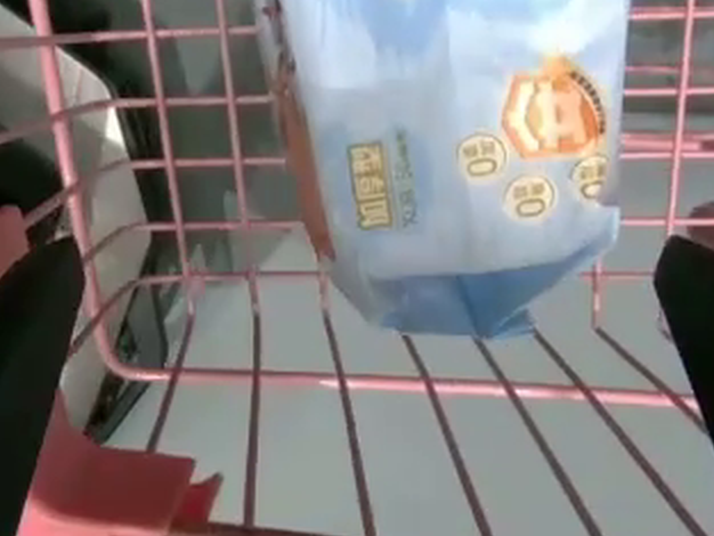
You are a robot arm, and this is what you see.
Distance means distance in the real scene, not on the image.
The straight-line distance between the point at <566, 238> and the point at <429, 192> is 3.2 cm.
From where the picture was taken, the point at <19, 192> is about 69.8 cm away.
The estimated depth of the point at <450, 236> from the camera is 16.1 cm.
The point at <566, 238> appears at a camera distance of 16.3 cm.
The distance from the point at <560, 71> to the point at <475, 126> is 1.9 cm.
The z-distance from the camera to the point at <560, 71> is 15.2 cm.
Relative to the camera, the point at <429, 192> sits at a depth of 15.7 cm.
